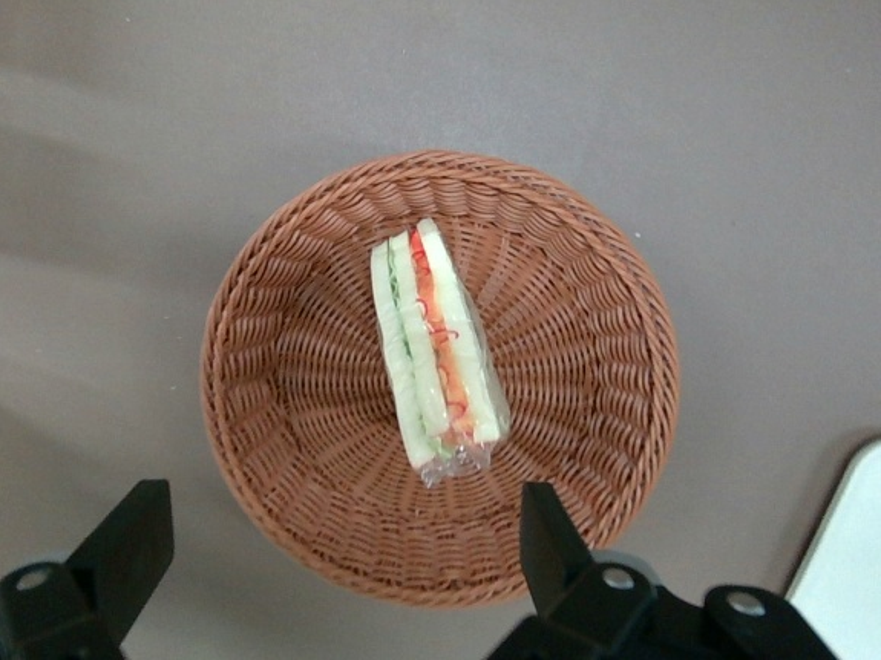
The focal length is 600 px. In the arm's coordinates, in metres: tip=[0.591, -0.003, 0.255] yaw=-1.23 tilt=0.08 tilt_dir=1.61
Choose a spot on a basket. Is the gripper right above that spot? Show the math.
Basket: pixel (282, 385)
Going straight down, the gripper lands at: (392, 355)
Offset right in the picture ≈ -0.084 m
Offset up in the picture ≈ -0.042 m
Picture right, in the arm's axes = (cos(yaw), sin(yaw)) = (cos(-1.23), sin(-1.23)) = (0.334, -0.942)
Picture up, in the arm's axes = (-sin(yaw), cos(yaw)) = (0.942, 0.334)
Move = offset right * picture right + offset up * picture up = -0.084 * (0.334, -0.942) + (-0.042) * (0.942, 0.334) = (-0.068, 0.065) m
New position = tip + move = (0.591, -0.003) + (-0.068, 0.065) = (0.523, 0.062) m
Distance to move = sqrt((-0.068)^2 + 0.065^2) = 0.094 m
Lined up (within 0.02 m)? 0.094 >= 0.02, so no
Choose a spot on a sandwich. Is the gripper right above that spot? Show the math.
Sandwich: pixel (432, 349)
Going straight down, the gripper lands at: (392, 355)
Offset right in the picture ≈ 0.022 m
Offset up in the picture ≈ 0.004 m
Picture right, in the arm's axes = (cos(yaw), sin(yaw)) = (cos(-1.23), sin(-1.23)) = (0.334, -0.942)
Picture up, in the arm's axes = (-sin(yaw), cos(yaw)) = (0.942, 0.334)
Move = offset right * picture right + offset up * picture up = 0.022 * (0.334, -0.942) + 0.004 * (0.942, 0.334) = (0.011, -0.019) m
New position = tip + move = (0.591, -0.003) + (0.011, -0.019) = (0.602, -0.022) m
Distance to move = sqrt(0.011^2 + (-0.019)^2) = 0.022 m
Lined up (within 0.02 m)? 0.022 >= 0.02, so no
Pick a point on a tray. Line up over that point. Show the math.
Tray: pixel (843, 576)
Going straight down, the gripper lands at: (392, 355)
Offset right in the picture ≈ 0.313 m
Offset up in the picture ≈ -0.185 m
Picture right, in the arm's axes = (cos(yaw), sin(yaw)) = (cos(-1.23), sin(-1.23)) = (0.334, -0.942)
Picture up, in the arm's axes = (-sin(yaw), cos(yaw)) = (0.942, 0.334)
Move = offset right * picture right + offset up * picture up = 0.313 * (0.334, -0.942) + (-0.185) * (0.942, 0.334) = (-0.070, -0.357) m
New position = tip + move = (0.591, -0.003) + (-0.070, -0.357) = (0.521, -0.360) m
Distance to move = sqrt((-0.070)^2 + (-0.357)^2) = 0.364 m
Lined up to begin with (within 0.02 m)? 0.364 >= 0.02, so no
